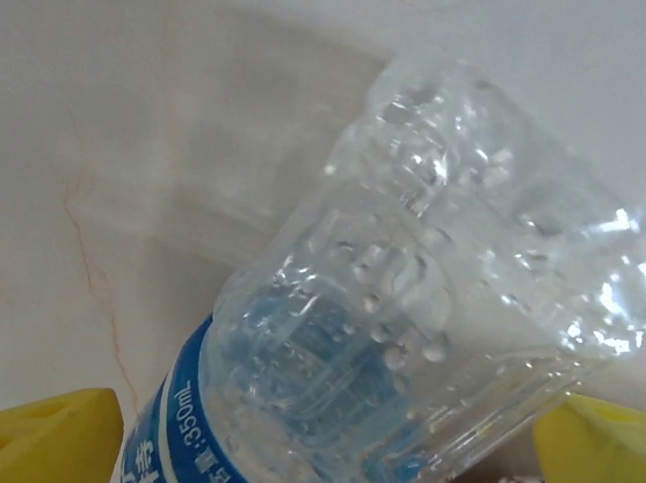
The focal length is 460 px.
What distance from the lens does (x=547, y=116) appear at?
0.101 metres

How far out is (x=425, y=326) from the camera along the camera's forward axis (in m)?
0.089

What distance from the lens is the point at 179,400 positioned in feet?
0.312

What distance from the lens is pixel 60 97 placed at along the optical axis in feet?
0.431

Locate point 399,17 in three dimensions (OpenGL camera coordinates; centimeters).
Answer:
(1.7, 5.0, -10.2)

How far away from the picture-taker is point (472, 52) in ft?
0.330

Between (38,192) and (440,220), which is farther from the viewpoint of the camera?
(38,192)

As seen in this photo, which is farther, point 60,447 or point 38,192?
point 38,192

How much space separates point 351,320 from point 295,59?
6.5 cm

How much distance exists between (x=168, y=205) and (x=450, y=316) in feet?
0.289

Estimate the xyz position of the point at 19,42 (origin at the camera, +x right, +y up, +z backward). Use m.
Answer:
(-0.086, 0.056, -0.128)

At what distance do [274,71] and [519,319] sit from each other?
8.1 cm

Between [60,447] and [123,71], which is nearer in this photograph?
[60,447]

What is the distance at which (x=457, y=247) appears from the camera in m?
0.097

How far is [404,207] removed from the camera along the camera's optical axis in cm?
10.0

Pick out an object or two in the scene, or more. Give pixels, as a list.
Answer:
- clear bottle (416, 353)

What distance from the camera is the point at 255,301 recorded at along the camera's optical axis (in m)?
0.096

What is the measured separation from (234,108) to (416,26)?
49 mm
